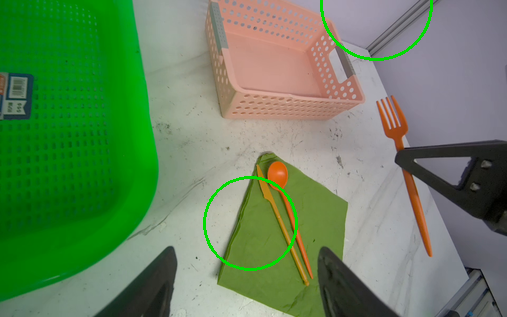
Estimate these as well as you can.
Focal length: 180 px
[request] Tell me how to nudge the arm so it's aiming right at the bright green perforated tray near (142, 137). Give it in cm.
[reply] Left: 8.6 cm, up: 3.5 cm.
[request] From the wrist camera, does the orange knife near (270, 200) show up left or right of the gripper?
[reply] Right.
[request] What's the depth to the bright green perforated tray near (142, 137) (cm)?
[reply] ~14.7 cm.
